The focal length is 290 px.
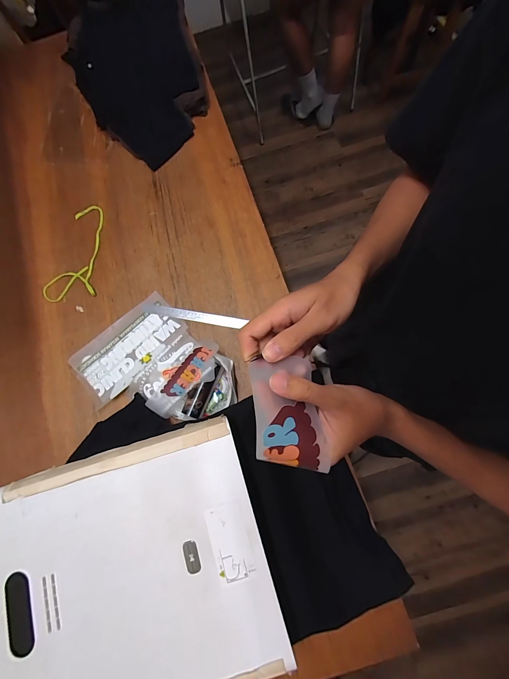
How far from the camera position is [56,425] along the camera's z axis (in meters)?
0.743

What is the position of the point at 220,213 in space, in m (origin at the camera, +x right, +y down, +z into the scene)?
(-0.098, -0.361, 0.841)

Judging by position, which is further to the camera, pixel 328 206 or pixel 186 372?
pixel 328 206

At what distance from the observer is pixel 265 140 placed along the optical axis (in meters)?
1.860

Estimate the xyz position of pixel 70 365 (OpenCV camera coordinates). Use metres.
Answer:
(-0.466, 0.066, 0.745)

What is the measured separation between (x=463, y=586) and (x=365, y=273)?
1682 mm

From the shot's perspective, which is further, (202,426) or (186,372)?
(186,372)

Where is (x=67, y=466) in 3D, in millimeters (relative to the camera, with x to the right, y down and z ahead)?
(-354, 240, 558)

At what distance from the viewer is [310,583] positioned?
0.585 m

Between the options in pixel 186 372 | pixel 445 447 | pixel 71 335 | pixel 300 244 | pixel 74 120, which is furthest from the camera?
pixel 300 244

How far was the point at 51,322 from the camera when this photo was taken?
0.798 m

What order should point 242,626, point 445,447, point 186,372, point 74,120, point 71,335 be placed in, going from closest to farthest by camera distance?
point 445,447 < point 242,626 < point 186,372 < point 71,335 < point 74,120

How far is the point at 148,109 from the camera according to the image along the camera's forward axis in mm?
1027

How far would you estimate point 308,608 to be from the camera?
1.847ft

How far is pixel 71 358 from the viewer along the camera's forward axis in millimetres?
748

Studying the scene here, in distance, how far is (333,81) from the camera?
155.6 centimetres

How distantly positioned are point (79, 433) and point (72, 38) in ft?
4.175

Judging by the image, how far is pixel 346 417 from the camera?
0.844ft

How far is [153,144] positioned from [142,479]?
117.8 centimetres

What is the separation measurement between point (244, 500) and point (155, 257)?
648mm

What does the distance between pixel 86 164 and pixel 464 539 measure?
6.804ft

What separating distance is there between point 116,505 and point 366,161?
6.870 feet

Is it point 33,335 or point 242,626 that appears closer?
point 242,626
